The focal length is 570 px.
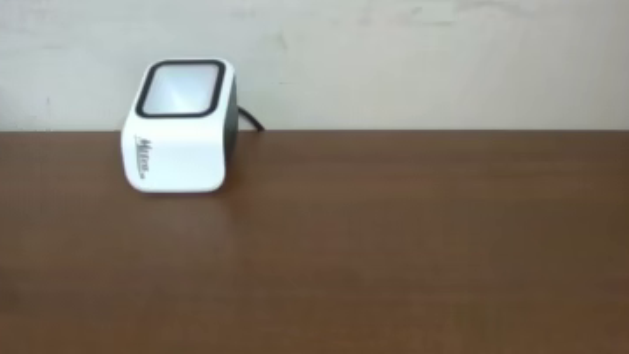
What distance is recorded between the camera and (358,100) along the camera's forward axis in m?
0.617

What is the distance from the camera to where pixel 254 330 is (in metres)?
0.354

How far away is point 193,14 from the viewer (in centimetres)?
58.8

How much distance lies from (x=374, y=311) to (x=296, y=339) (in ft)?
0.178

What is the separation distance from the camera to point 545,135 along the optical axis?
1.958ft

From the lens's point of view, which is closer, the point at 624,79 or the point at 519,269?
the point at 519,269

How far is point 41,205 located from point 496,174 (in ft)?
1.349

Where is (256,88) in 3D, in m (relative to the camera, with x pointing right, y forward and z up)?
(-0.062, 0.620, 0.095)

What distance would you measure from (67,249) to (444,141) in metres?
0.374

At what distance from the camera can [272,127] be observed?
640 millimetres

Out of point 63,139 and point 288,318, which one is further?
point 63,139

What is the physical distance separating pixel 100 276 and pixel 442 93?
38.3cm

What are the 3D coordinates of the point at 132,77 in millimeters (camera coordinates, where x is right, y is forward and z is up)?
(-197, 626, 107)

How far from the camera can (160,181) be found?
1.659 ft

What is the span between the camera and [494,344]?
1.094ft

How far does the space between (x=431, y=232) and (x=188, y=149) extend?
21.6 centimetres

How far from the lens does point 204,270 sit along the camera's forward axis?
0.411 m

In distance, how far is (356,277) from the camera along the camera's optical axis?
0.395 m

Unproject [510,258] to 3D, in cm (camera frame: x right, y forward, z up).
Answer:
(14.3, 40.8, -6.0)

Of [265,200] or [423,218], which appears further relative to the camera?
[265,200]

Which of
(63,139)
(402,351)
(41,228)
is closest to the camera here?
(402,351)

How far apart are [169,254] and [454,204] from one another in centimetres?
23.7

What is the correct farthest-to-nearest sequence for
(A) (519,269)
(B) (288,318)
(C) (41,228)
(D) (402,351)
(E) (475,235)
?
(C) (41,228), (E) (475,235), (A) (519,269), (B) (288,318), (D) (402,351)
